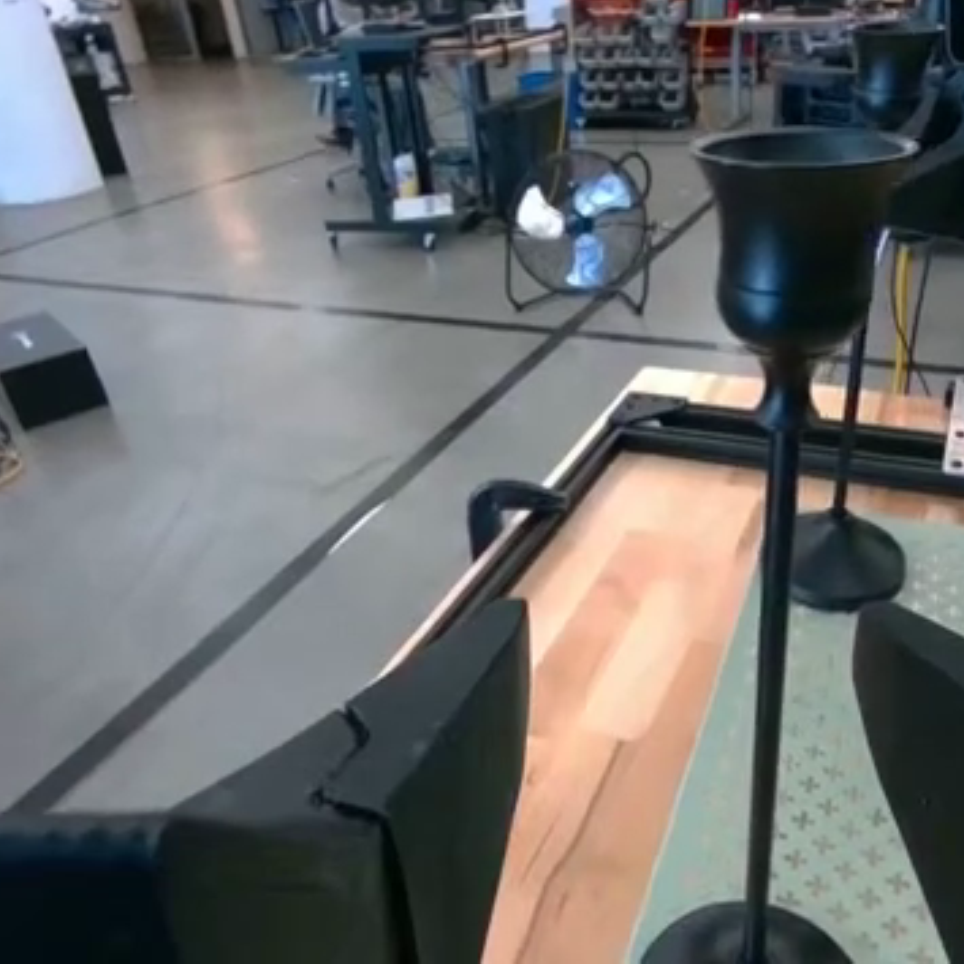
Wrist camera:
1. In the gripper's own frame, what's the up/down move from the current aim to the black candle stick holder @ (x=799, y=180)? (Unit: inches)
Up 2.1 inches.
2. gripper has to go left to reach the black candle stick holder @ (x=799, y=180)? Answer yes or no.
No.
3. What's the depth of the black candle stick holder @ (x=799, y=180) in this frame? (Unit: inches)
~5.6 inches.
